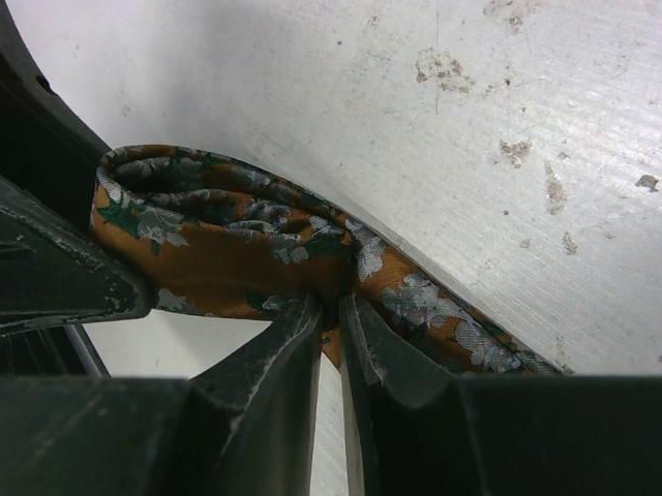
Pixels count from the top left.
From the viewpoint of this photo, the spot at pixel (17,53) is 6.5 in away.
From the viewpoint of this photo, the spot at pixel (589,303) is 4.4 in away.
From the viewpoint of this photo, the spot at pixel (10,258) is 4.8 in away.
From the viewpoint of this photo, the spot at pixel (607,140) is 4.3 in away.
